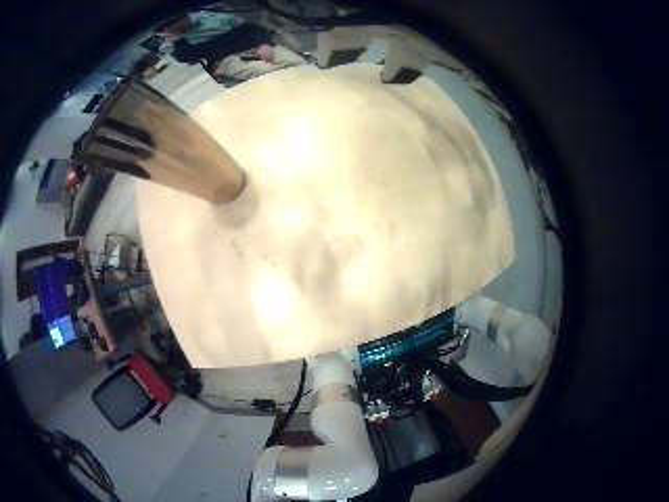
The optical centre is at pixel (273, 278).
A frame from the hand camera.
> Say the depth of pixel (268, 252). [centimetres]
30.8
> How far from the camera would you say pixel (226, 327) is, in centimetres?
36.0
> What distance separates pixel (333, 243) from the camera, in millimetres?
282
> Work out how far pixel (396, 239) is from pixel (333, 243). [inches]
5.2
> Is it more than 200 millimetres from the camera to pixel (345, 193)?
yes
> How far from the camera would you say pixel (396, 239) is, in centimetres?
25.6
